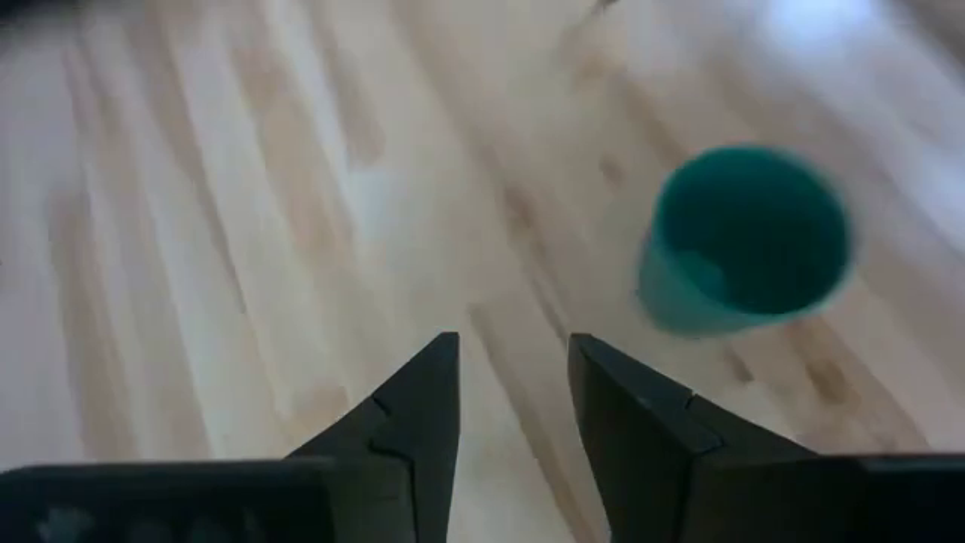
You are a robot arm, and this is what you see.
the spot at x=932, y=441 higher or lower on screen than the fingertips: lower
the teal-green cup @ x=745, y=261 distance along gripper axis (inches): 6.2
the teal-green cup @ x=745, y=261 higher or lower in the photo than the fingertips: higher
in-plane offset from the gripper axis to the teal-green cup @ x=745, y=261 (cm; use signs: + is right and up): [+13.6, -3.6]
